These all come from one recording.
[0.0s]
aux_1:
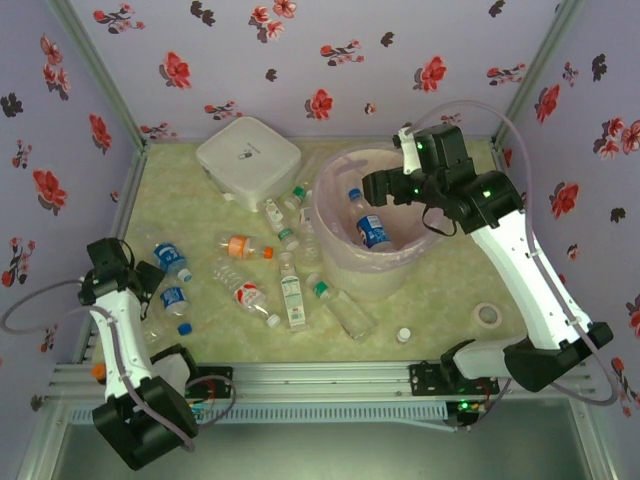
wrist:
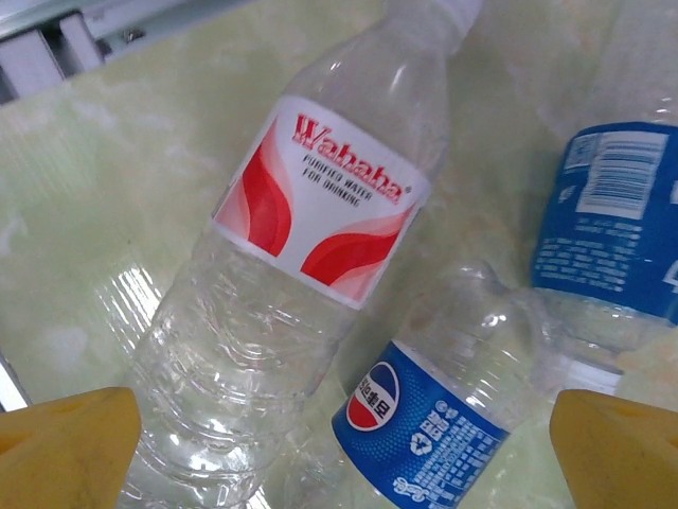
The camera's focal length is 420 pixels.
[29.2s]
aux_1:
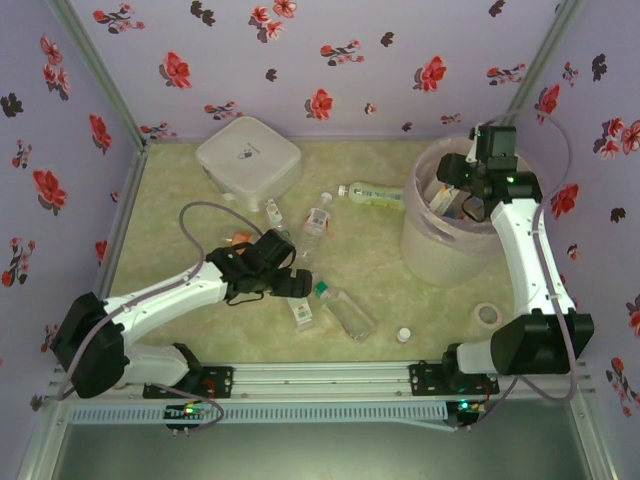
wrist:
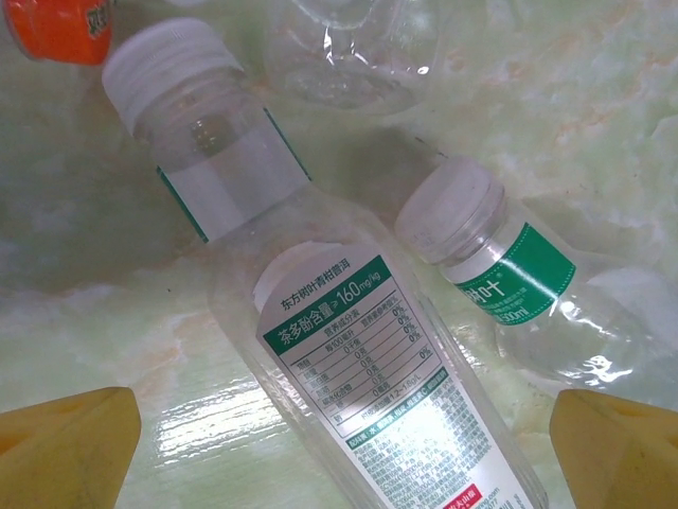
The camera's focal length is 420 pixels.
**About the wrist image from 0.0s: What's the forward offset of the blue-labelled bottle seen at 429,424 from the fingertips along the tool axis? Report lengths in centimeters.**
Something like 2.7 centimeters.

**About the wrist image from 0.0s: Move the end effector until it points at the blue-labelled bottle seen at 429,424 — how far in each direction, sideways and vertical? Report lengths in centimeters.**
You'd go 2.9 centimeters right and 4.8 centimeters down.

